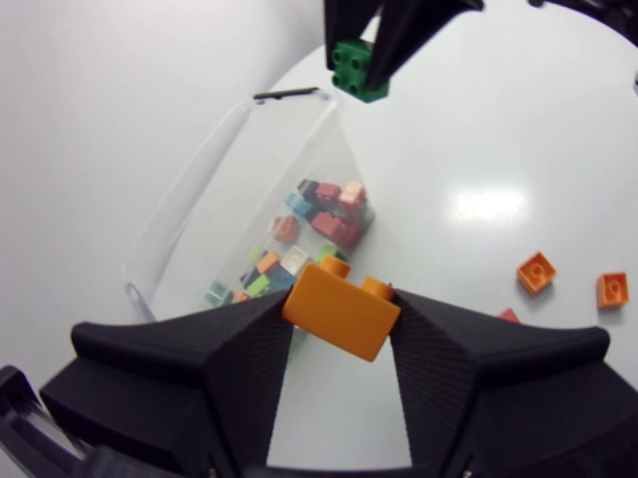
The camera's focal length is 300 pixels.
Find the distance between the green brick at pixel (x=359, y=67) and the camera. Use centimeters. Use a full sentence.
Relative to the camera, the green brick at pixel (x=359, y=67) sits at a depth of 14.8 centimeters.
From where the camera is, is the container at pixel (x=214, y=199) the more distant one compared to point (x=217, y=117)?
No.
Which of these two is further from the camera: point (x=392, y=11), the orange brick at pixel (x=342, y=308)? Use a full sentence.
Between point (x=392, y=11) and the orange brick at pixel (x=342, y=308), the greater distance from the camera belongs to point (x=392, y=11).
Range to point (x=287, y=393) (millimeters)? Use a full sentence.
Measured from the camera, point (x=287, y=393) is 327 millimeters away.
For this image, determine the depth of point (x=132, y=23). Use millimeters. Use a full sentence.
Point (x=132, y=23) is at a depth of 431 millimeters.
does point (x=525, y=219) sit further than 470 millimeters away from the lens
No.
